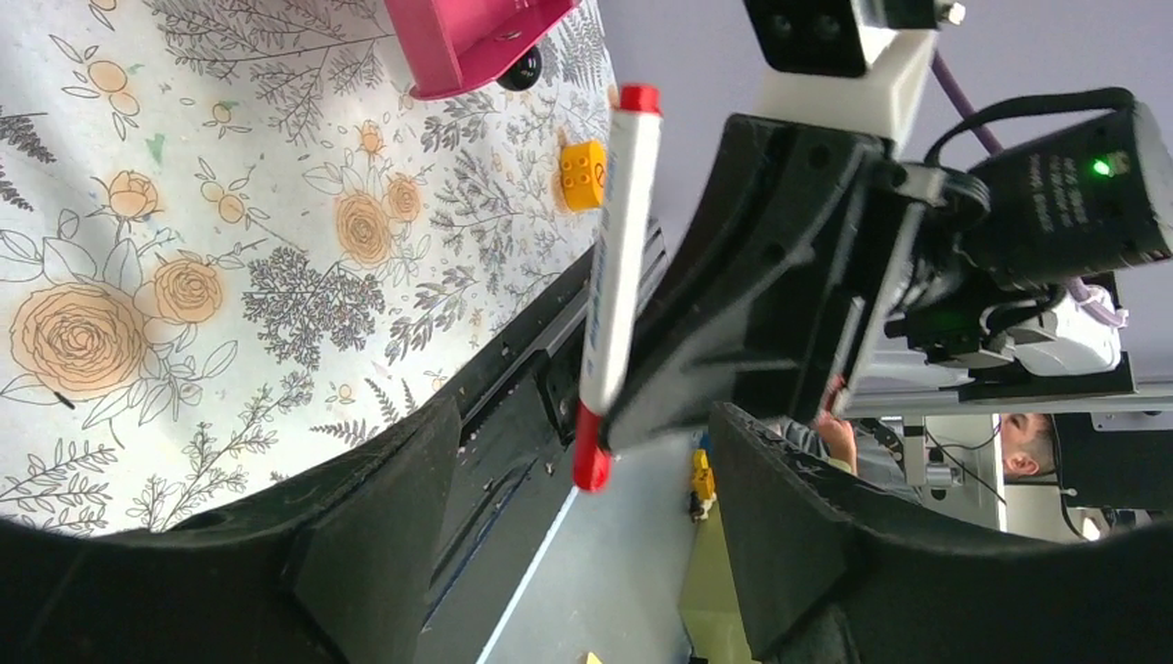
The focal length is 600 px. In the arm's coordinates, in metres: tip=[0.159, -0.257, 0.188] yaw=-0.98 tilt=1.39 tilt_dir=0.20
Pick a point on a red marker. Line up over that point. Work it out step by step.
Red marker: pixel (632, 144)
Where the gripper would land: (158, 440)
Offset right in the picture ≈ -0.011 m (measured in the arm's xy plane; from this camera angle, the point appears right of the landing spot)
Offset up in the picture ≈ 0.065 m
Picture right, in the arm's axes = (cos(yaw), sin(yaw)) = (cos(-0.98), sin(-0.98)) = (0.557, -0.830)
Picture up, in the arm's axes = (-sin(yaw), cos(yaw)) = (0.830, 0.557)
Move = offset right × picture right + offset up × picture up = -0.011 × (0.557, -0.830) + 0.065 × (0.830, 0.557) = (0.048, 0.045) m
Goal = tip + move = (0.159, -0.257) + (0.048, 0.045) = (0.207, -0.212) m
Distance to move = √(0.048² + 0.045²) = 0.066 m
Lined up already (within 0.02 m)? 0.066 ≥ 0.02, so no
